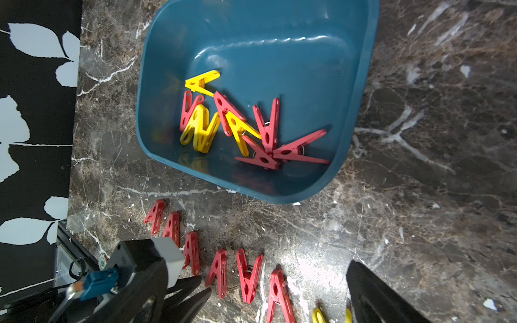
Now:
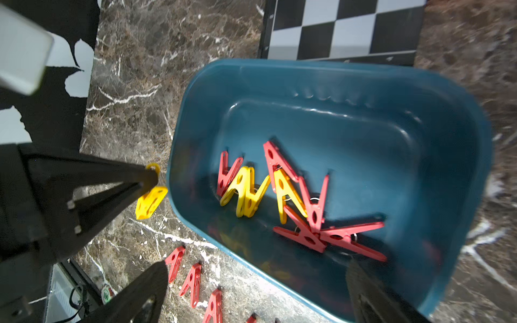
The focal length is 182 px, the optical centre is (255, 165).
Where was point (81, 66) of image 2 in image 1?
[70, 57]
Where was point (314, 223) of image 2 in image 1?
[267, 143]
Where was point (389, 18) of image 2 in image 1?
out of view
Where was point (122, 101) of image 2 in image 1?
[106, 80]
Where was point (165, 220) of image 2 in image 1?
[147, 179]
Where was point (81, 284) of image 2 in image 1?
[81, 258]
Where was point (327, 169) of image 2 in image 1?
[279, 94]
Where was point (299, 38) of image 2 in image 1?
out of view
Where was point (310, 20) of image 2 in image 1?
out of view
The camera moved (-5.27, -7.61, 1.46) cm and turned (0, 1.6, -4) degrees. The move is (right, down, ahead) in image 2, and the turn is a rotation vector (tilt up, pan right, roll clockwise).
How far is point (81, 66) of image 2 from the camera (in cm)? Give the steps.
In image 1: (70, 57)
Lens distortion: small, but non-square pixels can throw off triangulation
Depth by eye ≈ 48.6 cm
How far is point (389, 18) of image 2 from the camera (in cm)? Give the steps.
In image 1: out of view, so can't triangulate
Depth by eye ≈ 14.8 cm
